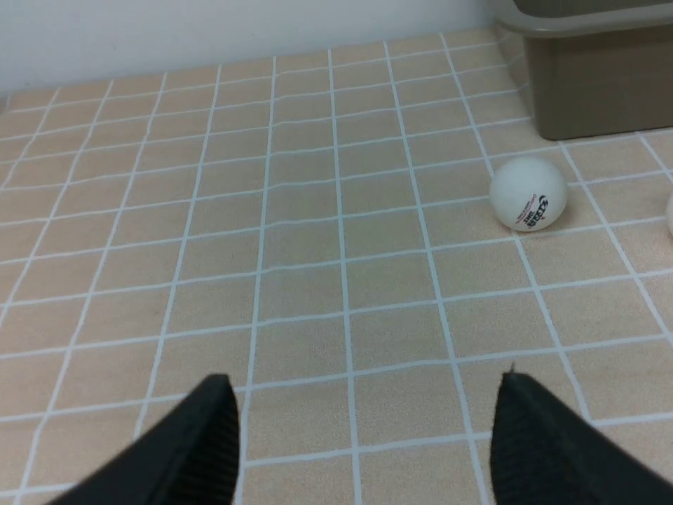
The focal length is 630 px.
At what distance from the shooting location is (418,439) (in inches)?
10.15

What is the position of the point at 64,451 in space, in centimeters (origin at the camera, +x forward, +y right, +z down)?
(27.5, -11.7, 8.6)

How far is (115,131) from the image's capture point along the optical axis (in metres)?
0.474

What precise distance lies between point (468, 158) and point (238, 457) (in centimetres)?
31.3

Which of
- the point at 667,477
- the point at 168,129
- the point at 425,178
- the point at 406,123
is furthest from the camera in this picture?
the point at 168,129

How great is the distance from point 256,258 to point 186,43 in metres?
0.286

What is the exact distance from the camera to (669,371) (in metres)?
0.267

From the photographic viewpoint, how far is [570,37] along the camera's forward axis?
1.100ft

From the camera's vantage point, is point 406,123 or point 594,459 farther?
point 406,123

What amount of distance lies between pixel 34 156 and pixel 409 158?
0.877 feet

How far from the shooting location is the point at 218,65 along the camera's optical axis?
0.541 meters

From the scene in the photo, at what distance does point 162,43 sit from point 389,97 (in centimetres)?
21.6

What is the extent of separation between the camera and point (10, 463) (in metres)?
0.274

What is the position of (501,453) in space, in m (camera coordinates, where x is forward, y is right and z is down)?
(0.110, 0.029, 0.035)

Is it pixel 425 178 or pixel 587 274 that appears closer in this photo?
pixel 587 274

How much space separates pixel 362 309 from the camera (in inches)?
12.36

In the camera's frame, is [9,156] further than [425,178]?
Yes

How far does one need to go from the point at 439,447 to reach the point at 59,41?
0.480 metres

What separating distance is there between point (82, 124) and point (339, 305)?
0.286 meters

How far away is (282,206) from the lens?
15.06 inches

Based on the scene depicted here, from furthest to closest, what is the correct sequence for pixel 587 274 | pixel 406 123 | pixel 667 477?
pixel 406 123
pixel 587 274
pixel 667 477

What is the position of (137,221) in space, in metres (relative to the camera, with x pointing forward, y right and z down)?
(0.388, -0.121, -0.018)

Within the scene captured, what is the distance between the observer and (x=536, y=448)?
9.4 cm
